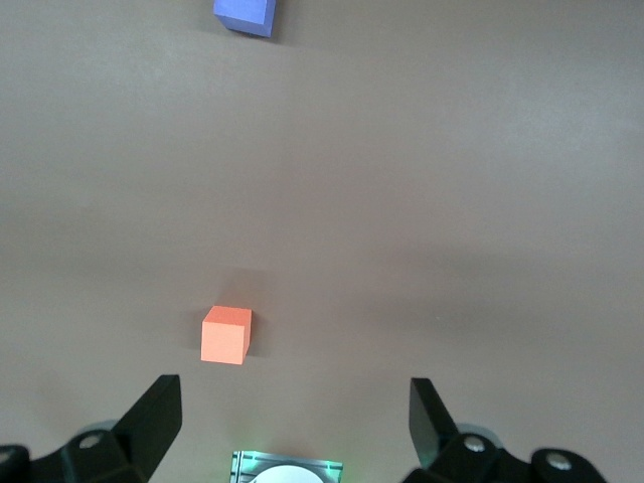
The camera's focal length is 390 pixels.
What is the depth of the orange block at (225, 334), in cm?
58.1
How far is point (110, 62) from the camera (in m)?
0.52
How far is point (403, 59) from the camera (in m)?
0.52
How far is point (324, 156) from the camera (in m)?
0.55
